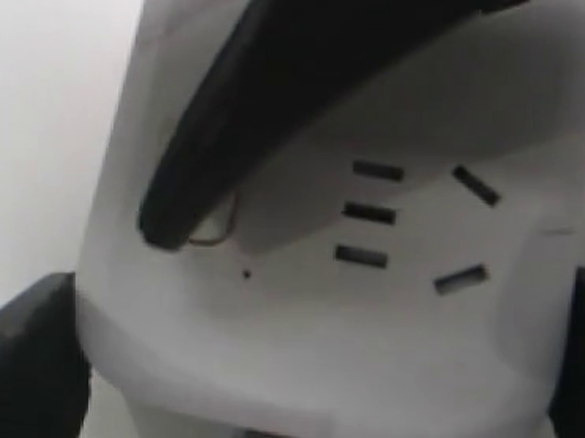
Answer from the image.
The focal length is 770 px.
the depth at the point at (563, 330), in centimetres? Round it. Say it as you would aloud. Eleven centimetres
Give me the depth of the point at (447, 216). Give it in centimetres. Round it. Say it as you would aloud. Eleven centimetres
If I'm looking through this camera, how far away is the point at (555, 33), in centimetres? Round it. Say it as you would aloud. Eleven centimetres
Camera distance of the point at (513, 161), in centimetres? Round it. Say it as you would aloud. Eleven centimetres
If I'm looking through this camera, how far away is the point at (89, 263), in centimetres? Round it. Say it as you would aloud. Eleven centimetres
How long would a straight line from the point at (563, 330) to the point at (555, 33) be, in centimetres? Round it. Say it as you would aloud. Four centimetres
